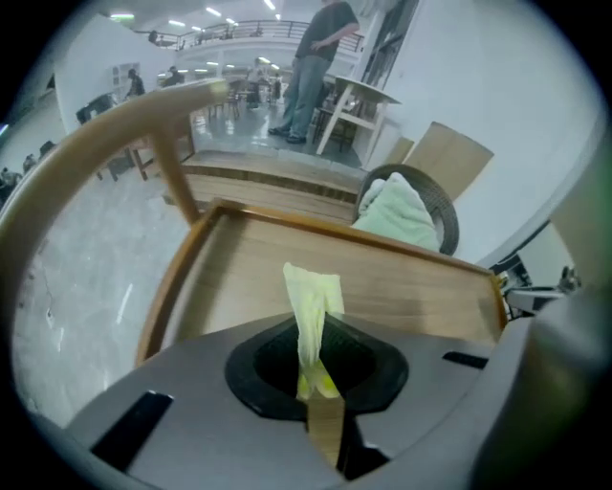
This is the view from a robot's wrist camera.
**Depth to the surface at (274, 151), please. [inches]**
49.5 in.

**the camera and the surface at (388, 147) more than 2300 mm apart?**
Nope.

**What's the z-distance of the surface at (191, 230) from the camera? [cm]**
12.7 cm.

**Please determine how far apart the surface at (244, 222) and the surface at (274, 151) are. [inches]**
56.1 in.

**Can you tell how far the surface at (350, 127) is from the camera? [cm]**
172.0 cm.

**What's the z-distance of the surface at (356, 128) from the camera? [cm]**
173.3 cm.

